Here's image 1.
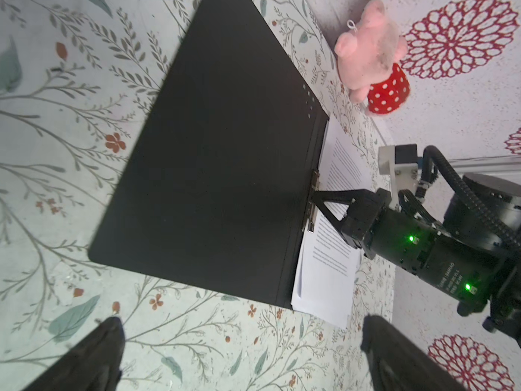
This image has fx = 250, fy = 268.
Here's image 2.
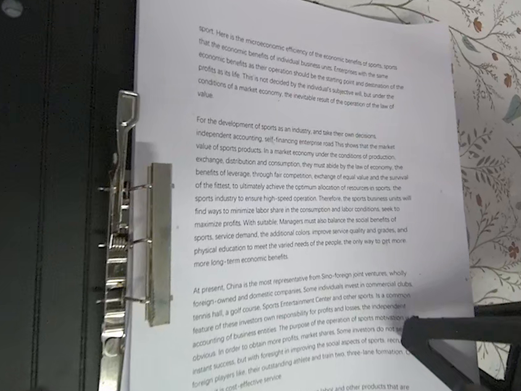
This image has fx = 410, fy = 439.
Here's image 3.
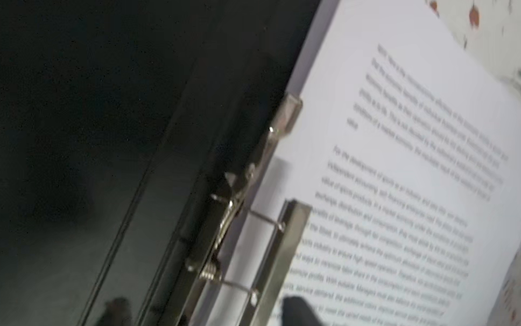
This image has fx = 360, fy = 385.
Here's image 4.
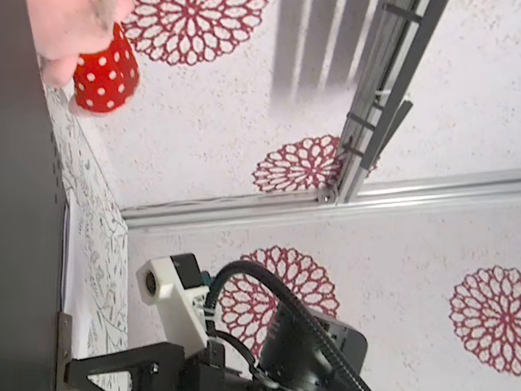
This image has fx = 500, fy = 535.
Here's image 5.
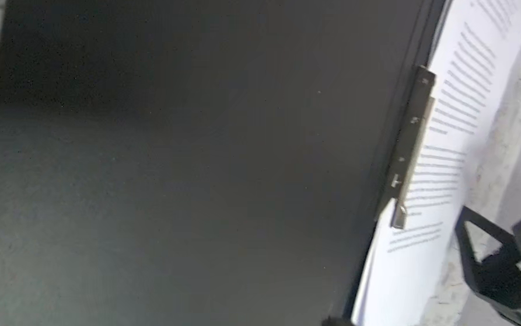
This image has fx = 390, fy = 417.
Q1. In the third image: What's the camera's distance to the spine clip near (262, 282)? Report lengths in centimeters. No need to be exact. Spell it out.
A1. thirteen centimetres

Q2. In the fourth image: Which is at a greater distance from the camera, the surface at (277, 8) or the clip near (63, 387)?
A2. the surface at (277, 8)

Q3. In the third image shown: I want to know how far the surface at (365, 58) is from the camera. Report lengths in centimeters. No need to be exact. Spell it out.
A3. sixteen centimetres

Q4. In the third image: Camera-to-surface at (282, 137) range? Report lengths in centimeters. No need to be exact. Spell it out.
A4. thirteen centimetres

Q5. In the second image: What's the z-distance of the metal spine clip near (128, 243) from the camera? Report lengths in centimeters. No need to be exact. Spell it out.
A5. nineteen centimetres

